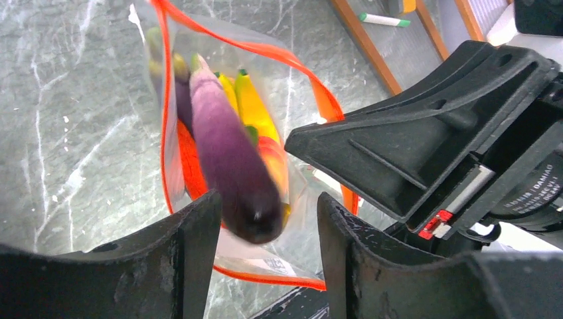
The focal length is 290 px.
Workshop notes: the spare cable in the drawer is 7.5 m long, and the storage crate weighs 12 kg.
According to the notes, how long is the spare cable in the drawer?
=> The spare cable in the drawer is 7.5 m long.
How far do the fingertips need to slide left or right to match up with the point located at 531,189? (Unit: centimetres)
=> Right 13.6 cm
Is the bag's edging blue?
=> No, it's orange.
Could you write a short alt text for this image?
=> A black robotic gripper at an open clear bag holding an eggplant and other colourful produce.
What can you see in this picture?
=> Black gripper fingers are positioned around an open, orange-trimmed clear bag of colourful toy-like vegetables, including a purple eggplant, on a grey surface.
